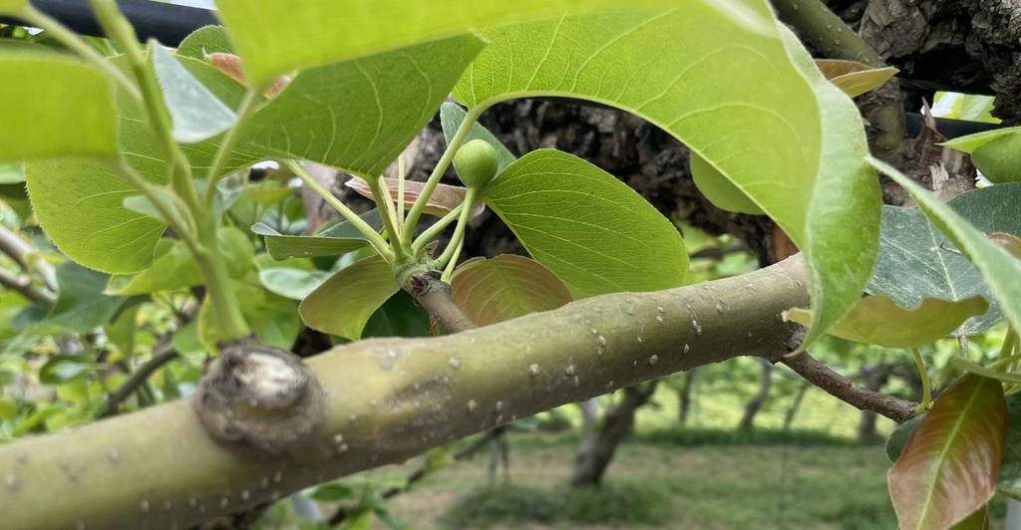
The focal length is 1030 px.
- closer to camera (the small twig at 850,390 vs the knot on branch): the knot on branch
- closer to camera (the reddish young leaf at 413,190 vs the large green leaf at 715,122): the large green leaf
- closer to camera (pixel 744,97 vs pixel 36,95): pixel 36,95
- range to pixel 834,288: 213 millimeters
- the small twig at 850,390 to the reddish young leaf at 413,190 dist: 156 millimeters
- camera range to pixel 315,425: 197 millimeters
